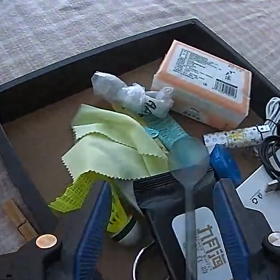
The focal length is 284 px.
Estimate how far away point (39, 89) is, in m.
0.277
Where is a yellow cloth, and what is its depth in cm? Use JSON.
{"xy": [113, 140], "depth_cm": 25.0}
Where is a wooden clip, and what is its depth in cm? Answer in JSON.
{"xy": [21, 216], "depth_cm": 21.0}
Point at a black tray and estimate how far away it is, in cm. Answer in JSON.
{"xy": [2, 105], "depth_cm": 25.2}
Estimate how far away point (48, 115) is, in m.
0.292
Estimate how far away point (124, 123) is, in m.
0.258
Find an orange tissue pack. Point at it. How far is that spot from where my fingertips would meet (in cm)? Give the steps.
Where the fingertips would meet: at (162, 184), depth ≈ 13.1 cm
Orange tissue pack: at (203, 80), depth ≈ 32.0 cm
Ahead = object depth - fingertip depth = 32.0 - 13.1 = 18.9 cm
Right of the fingertips ≈ 4.6 cm
Down from the fingertips ≈ -6.9 cm
Total distance = √(ahead² + right² + down²) = √(18.9² + 4.6² + (-6.9)²) = 20.6 cm
